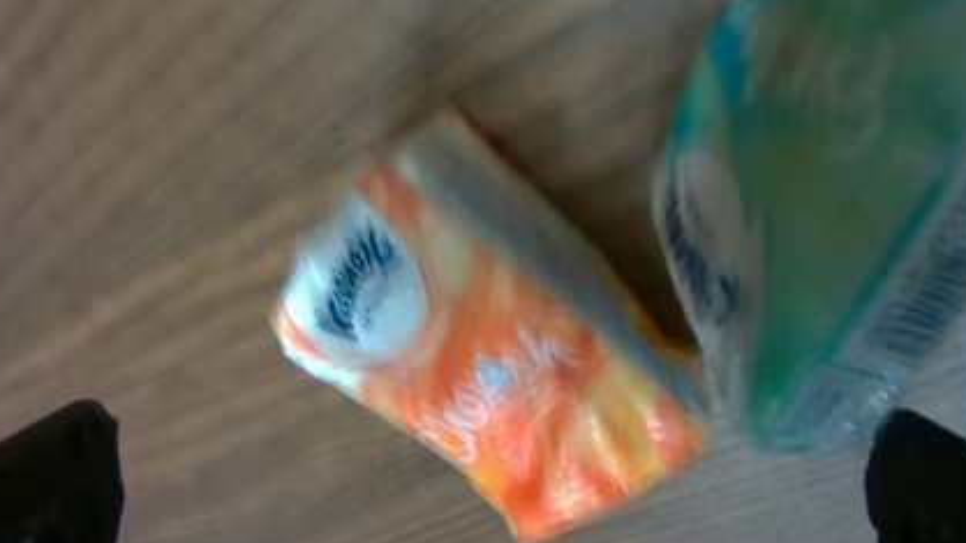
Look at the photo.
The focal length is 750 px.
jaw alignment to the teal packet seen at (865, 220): 1.8 in right, 1.0 in up
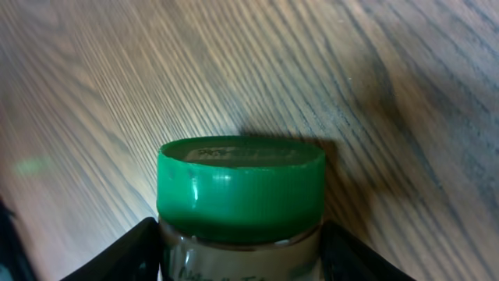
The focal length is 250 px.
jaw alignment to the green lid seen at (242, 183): 0.0 in left, 1.1 in up
